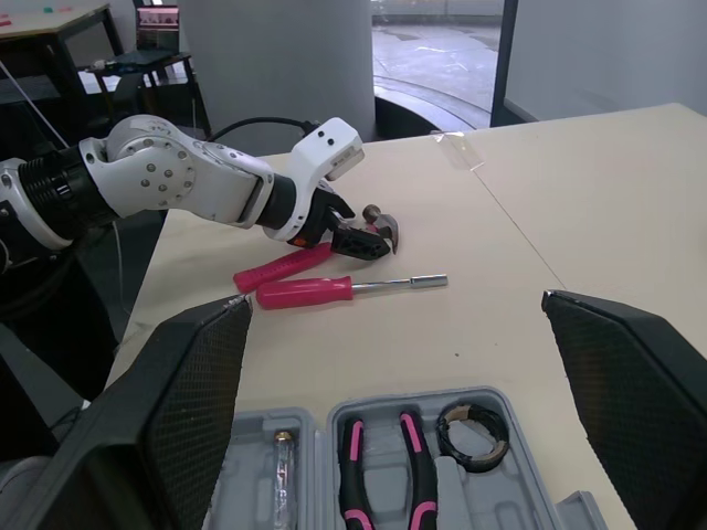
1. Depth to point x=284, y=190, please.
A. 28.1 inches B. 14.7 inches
B. 14.7 inches
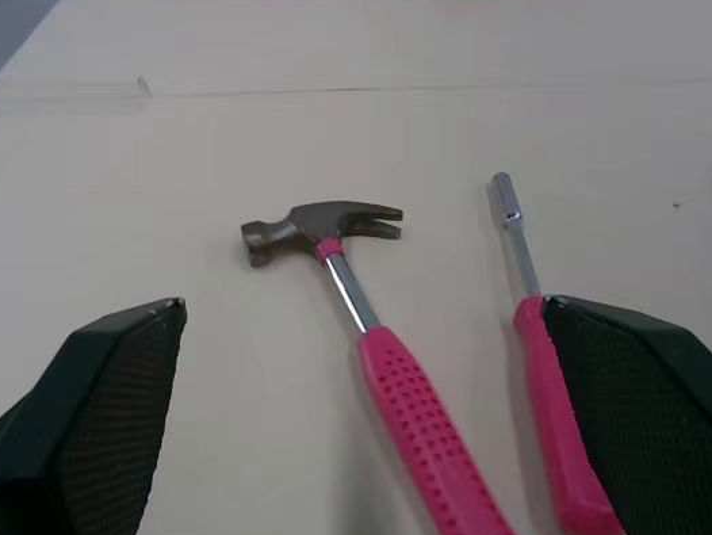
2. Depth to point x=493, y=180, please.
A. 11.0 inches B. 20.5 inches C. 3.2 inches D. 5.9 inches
A. 11.0 inches
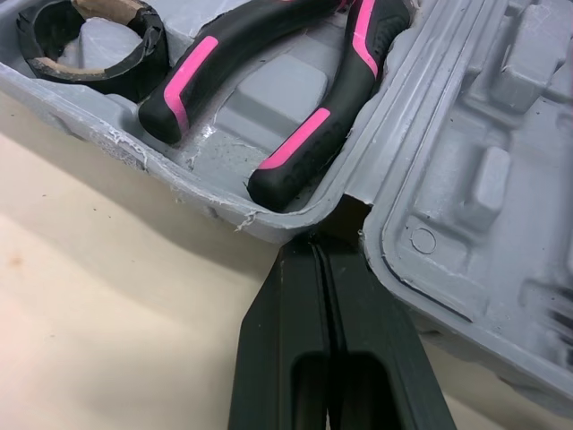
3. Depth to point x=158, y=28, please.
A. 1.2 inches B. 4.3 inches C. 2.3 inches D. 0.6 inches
B. 4.3 inches
